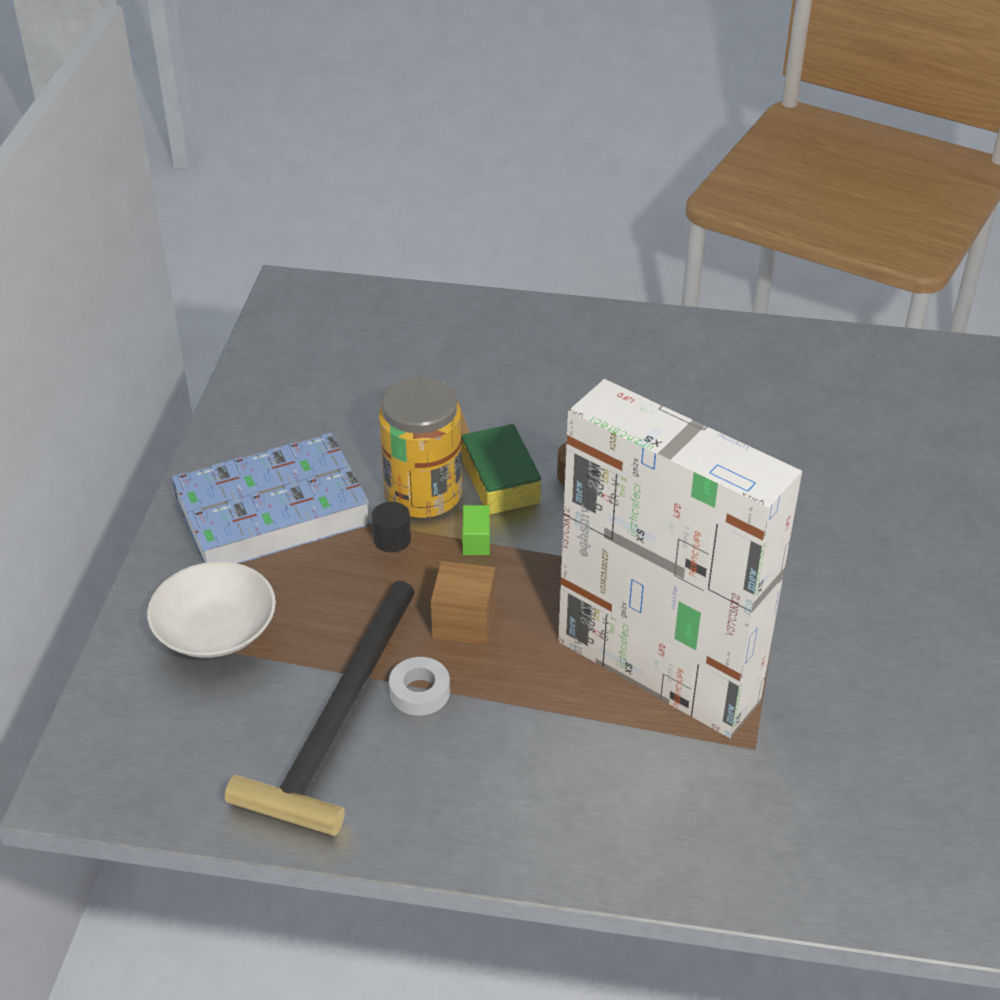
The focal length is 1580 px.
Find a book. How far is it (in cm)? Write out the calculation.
Location: (271, 501)
Edges: (187, 524), (355, 478)
Span in the image = √((355 − 187)² + (524 − 478)²) = 174 px
Actual span ≈ 19.2 cm
Depth = focal length × actual span / span in the image = 1580 × 19.2 / 174 = 174.3 cm
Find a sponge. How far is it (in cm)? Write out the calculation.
Location: (501, 468)
Edges: (472, 482), (529, 455)
Span in the image = √((529 − 472)² + (482 − 455)²) = 63 px
Actual span ≈ 7.1 cm
Depth = focal length × actual span / span in the image = 1580 × 7.1 / 63 = 178.1 cm
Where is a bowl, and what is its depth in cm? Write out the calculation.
Location: (211, 609)
Edges: (148, 610), (273, 610)
Span in the image = 273 − 148 = 125 px
Actual span ≈ 12.8 cm
Depth = focal length × actual span / span in the image = 1580 × 12.8 / 125 = 161.8 cm
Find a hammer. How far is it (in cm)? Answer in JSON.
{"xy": [324, 732], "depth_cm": 152.2}
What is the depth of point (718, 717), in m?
1.540
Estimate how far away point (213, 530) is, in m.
1.710
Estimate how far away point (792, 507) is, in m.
1.388
